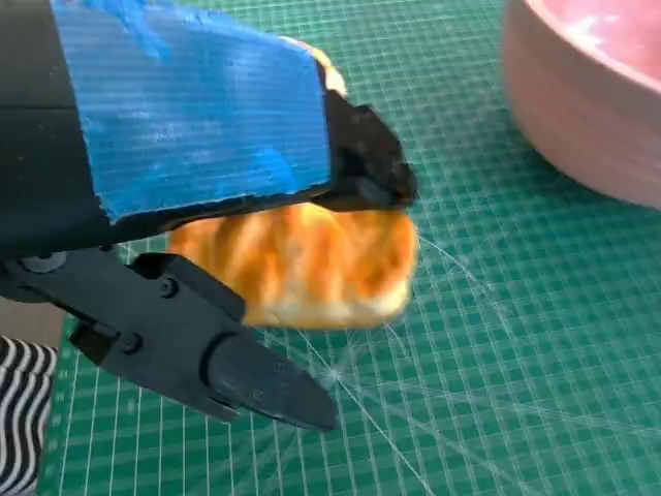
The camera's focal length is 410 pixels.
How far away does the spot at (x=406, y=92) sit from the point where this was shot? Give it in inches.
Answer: 10.9
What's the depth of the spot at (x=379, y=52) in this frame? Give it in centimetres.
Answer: 29.8
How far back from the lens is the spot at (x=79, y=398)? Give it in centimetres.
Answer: 17.6
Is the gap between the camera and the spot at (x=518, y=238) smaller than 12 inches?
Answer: yes
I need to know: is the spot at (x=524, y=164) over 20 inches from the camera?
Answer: no
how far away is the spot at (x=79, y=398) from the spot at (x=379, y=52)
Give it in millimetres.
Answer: 285
